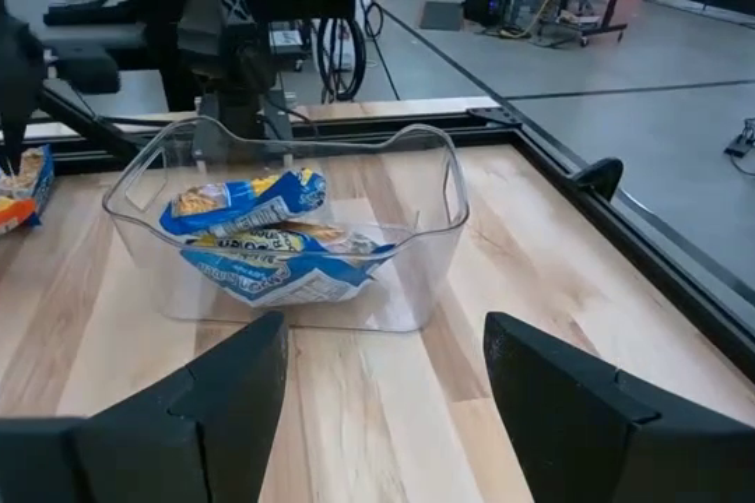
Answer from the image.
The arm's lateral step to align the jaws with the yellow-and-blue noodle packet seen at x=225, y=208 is 10.4 cm left.
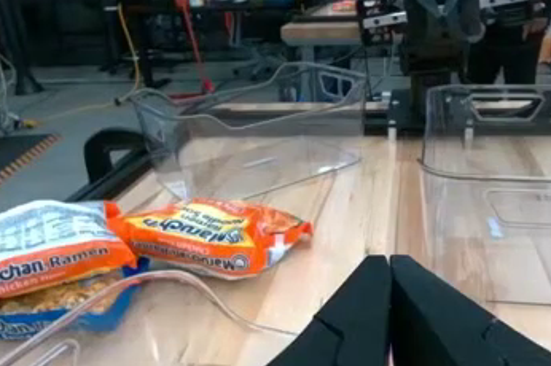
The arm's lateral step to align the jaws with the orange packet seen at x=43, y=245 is 21.7 cm left.
